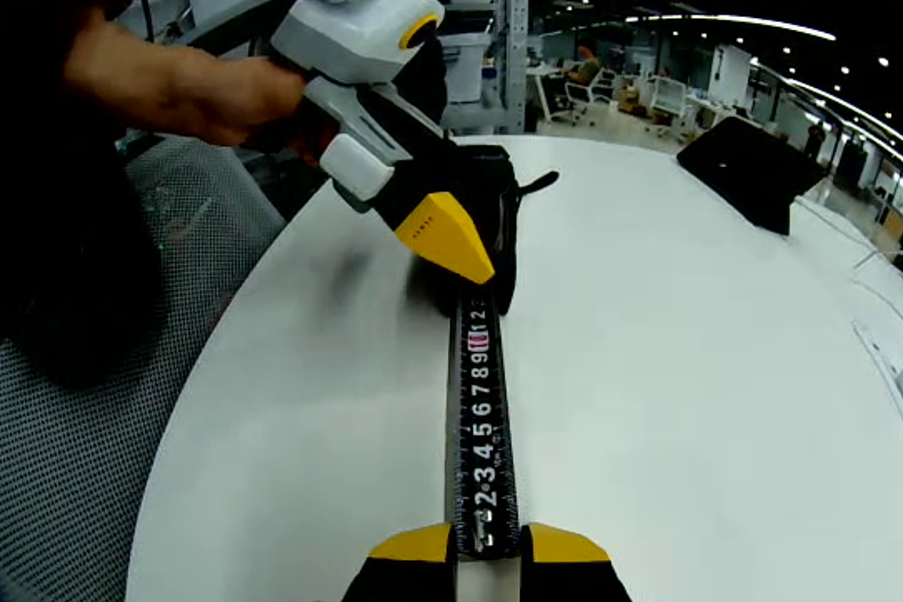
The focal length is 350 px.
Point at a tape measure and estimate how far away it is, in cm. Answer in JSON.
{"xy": [483, 517], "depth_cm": 11.2}
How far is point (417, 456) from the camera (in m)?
0.150
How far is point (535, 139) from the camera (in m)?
0.489
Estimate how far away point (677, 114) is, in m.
3.185
